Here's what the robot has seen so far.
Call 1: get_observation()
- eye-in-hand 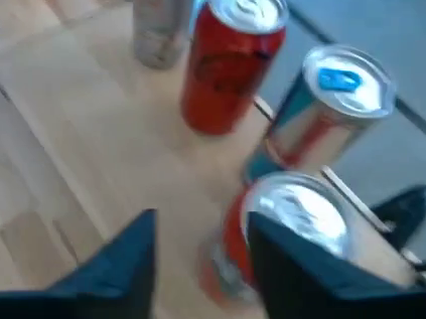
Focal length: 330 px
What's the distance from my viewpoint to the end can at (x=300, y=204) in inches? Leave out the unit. 6.5
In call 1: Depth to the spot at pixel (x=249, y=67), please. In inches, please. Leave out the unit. 9.2
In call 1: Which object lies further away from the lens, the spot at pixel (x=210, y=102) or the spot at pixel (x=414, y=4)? spot at pixel (x=414, y=4)
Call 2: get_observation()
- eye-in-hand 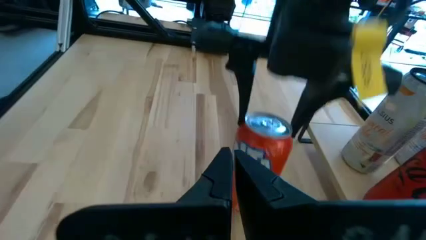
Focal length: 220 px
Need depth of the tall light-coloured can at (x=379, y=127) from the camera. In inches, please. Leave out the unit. 11.3
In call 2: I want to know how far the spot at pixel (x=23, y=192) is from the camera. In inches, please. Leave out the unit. 10.7
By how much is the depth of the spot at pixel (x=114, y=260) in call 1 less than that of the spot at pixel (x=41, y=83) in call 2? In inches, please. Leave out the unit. 13.9
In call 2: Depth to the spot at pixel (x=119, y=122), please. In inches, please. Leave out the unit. 15.1
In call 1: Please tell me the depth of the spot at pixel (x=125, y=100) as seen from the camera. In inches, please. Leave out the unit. 12.6
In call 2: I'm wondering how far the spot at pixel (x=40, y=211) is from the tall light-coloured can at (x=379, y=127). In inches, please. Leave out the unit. 17.6
